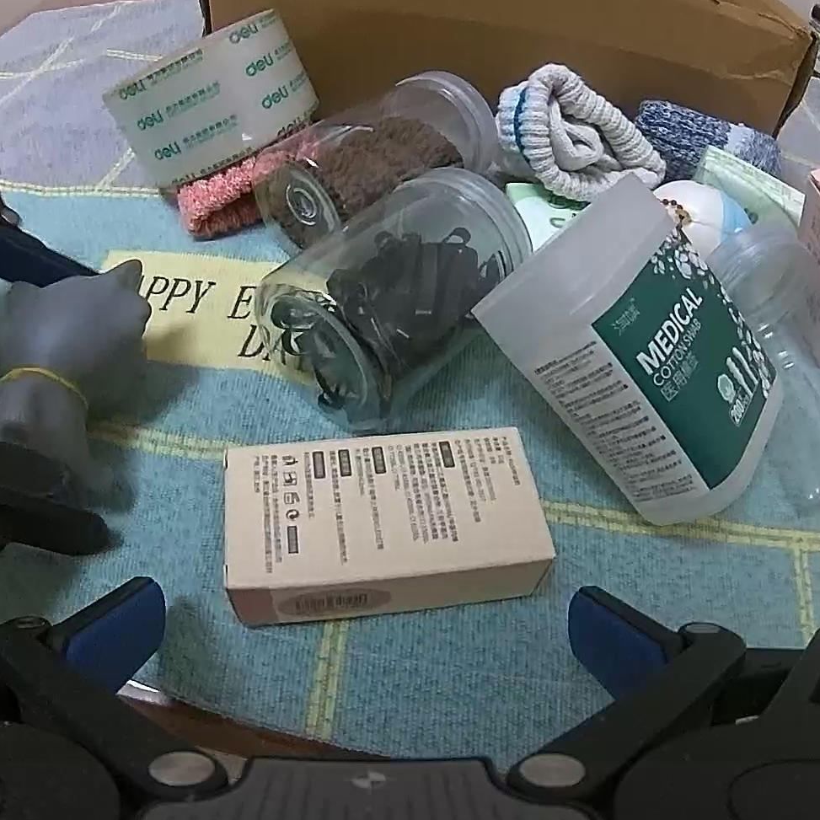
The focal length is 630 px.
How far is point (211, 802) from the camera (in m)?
0.051
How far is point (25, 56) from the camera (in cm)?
33.6
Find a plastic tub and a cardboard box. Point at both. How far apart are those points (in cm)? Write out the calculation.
Plastic tub: pixel (364, 314), depth ≈ 15.2 cm
Cardboard box: pixel (378, 524), depth ≈ 13.7 cm
Offset in the image plane ≈ 4.9 cm
Depth offset = 15.2 - 13.7 = 1.5 cm
Total distance = sqrt(offset in the image plane^2 + depth offset^2) = sqrt(4.9^2 + 1.5^2) = 5.1 cm
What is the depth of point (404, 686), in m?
0.139
